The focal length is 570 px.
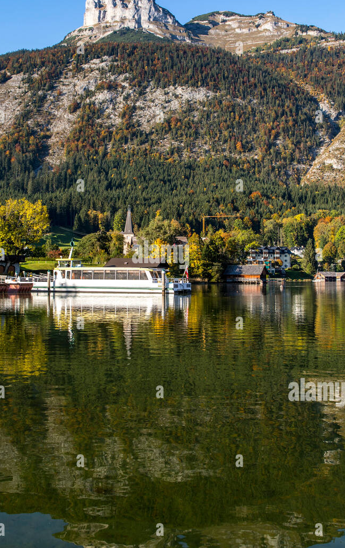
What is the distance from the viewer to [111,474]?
42.3ft

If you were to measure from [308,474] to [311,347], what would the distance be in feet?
66.9

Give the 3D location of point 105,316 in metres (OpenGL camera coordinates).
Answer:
(-6.45, -4.10, -54.05)

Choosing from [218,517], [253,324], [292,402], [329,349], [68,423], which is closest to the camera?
[218,517]

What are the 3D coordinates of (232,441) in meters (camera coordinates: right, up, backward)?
(1.63, -4.58, -15.39)

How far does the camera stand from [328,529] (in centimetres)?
1061

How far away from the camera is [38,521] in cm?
1065

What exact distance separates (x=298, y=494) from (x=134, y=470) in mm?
3715

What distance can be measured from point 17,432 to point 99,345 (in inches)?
667

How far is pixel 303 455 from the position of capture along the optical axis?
14332 millimetres

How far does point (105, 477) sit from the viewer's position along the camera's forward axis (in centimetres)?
1267

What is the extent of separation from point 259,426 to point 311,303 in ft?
209

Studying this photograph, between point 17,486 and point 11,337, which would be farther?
point 11,337

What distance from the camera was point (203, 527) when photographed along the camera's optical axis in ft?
34.6

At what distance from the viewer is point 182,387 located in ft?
72.0

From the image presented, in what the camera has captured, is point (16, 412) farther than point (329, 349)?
No

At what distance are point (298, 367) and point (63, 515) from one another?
17392 mm

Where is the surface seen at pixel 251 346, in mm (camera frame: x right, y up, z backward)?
(4668, -4260, -33347)

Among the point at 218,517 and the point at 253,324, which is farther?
the point at 253,324

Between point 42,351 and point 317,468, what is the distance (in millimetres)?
19691

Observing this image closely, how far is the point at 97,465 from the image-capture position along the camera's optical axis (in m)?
13.4

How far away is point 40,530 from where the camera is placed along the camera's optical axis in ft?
33.9

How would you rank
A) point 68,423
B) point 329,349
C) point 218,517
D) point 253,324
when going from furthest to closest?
point 253,324, point 329,349, point 68,423, point 218,517
